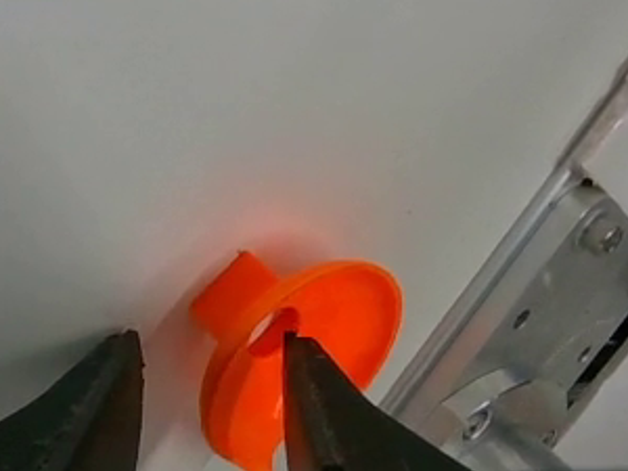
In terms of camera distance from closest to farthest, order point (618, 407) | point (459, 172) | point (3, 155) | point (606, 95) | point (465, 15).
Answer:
point (3, 155)
point (465, 15)
point (459, 172)
point (606, 95)
point (618, 407)

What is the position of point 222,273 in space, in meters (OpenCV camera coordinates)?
(-0.017, 0.007, 0.153)

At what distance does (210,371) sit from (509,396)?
10.8cm

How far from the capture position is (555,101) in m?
0.198

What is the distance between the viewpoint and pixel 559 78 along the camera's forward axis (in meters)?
0.193

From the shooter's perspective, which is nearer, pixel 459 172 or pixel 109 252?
pixel 109 252

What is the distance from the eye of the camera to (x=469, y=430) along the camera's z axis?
22.7 centimetres

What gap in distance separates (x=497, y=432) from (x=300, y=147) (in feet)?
0.393

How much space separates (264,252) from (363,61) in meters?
0.040

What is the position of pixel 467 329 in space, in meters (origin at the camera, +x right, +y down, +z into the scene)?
(0.041, 0.025, 0.223)

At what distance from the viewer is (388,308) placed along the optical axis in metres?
0.165

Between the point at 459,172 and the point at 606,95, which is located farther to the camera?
the point at 606,95

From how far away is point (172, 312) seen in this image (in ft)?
0.495

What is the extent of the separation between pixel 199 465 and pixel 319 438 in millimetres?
97

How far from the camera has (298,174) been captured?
0.502ft

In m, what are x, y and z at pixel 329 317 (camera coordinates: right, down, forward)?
(0.003, 0.016, 0.161)

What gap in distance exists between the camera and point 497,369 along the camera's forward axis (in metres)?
0.229

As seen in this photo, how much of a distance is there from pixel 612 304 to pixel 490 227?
49 mm

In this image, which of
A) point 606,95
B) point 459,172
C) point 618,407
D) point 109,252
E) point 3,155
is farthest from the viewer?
point 618,407

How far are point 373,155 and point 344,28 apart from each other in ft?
0.102

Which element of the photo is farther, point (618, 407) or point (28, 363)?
point (618, 407)

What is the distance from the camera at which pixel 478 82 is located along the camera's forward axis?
174 mm

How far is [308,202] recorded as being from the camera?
159mm
